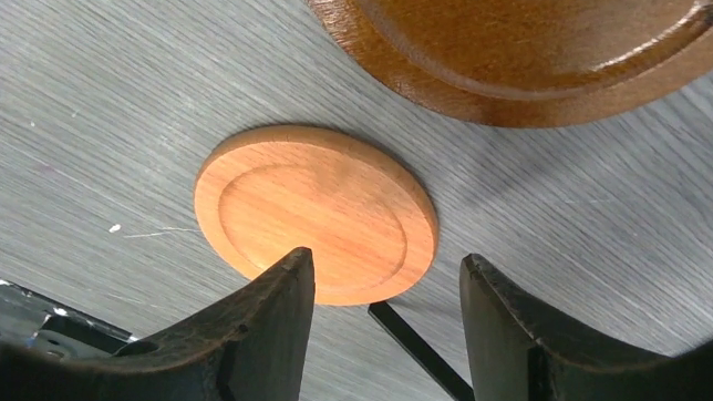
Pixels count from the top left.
**Question:** Figure out whether the brown coaster at pixel x=298, y=187 lies left or right of the hand. Reply in plain English.
**Answer:** Relative to my fingers, the brown coaster at pixel x=298, y=187 is on my left.

